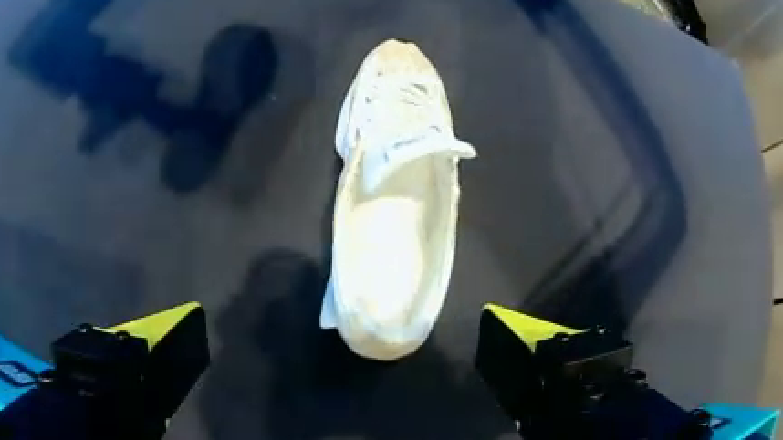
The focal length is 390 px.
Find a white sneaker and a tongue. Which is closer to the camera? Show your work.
White sneaker: at (395, 218), depth ≈ 27.7 cm
Tongue: at (382, 163), depth ≈ 23.1 cm
Comparison: 23.1 < 27.7
Closer to the camera: tongue
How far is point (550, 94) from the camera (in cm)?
41.7
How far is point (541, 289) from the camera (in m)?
0.34
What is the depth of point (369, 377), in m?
0.32
